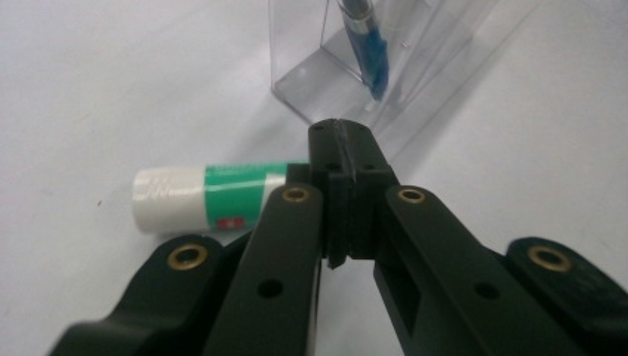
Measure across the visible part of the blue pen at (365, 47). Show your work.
Actual size: about 1.4 cm
Endpoints: (353, 52), (386, 41)
Size in pixels = sqrt((386 - 353)^2 + (52 - 41)^2) = 35 px
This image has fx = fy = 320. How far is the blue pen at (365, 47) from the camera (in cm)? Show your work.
Depth = focal length * actual size / size in pixels = 320 * 1.4 / 35 = 12.8 cm
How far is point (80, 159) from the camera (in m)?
0.143
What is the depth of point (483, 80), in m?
0.186
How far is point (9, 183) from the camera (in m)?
0.136
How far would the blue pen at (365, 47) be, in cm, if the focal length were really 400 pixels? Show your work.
Depth = focal length * actual size / size in pixels = 400 * 1.4 / 35 = 16.0 cm
